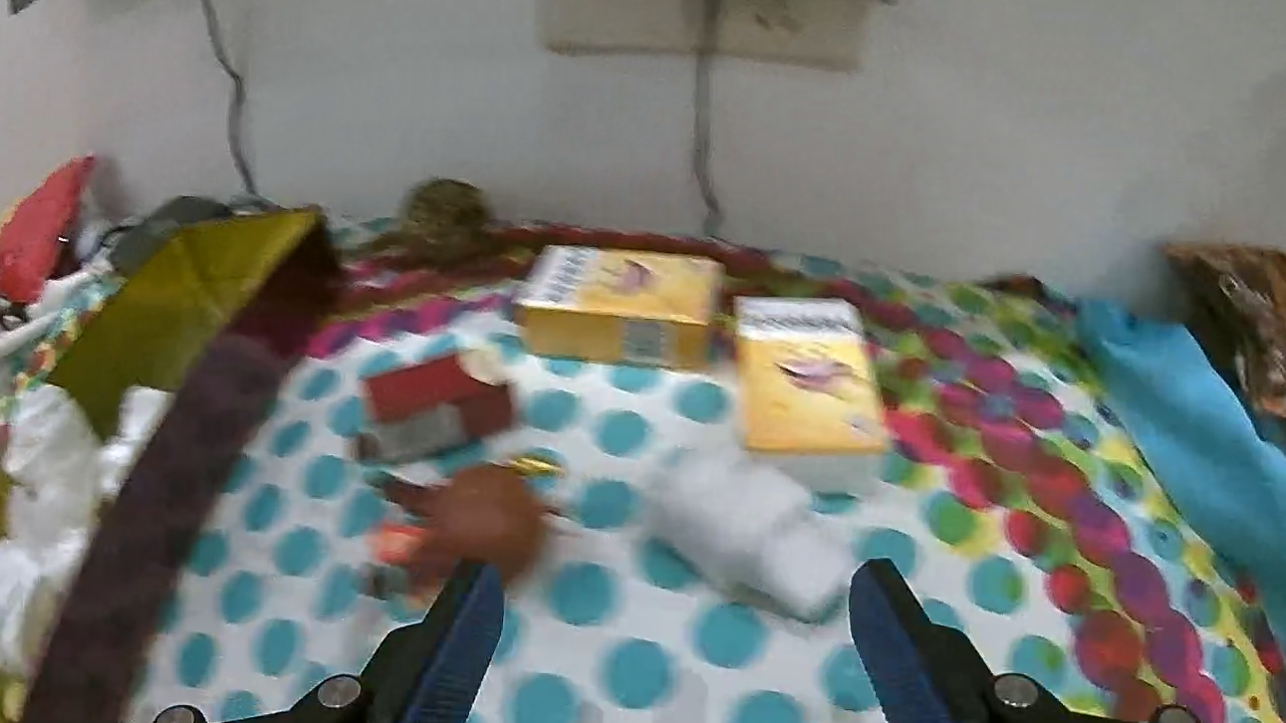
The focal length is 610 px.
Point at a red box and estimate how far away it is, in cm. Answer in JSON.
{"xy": [424, 409], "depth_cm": 22.4}
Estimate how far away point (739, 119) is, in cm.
30.4
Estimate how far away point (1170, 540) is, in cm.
20.2
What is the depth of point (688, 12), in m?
0.262
